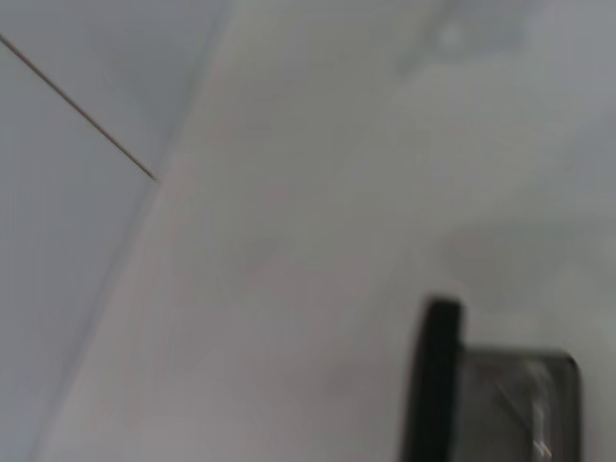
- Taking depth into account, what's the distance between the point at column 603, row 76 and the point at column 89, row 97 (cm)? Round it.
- 36 centimeters
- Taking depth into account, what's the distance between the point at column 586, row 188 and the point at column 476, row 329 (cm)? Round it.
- 10 centimeters
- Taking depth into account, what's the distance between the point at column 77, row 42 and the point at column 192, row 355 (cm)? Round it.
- 25 centimeters
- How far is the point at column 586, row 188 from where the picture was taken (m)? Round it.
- 0.34 meters
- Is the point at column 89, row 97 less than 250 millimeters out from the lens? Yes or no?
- No
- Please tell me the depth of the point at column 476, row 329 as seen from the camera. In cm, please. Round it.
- 32 centimeters
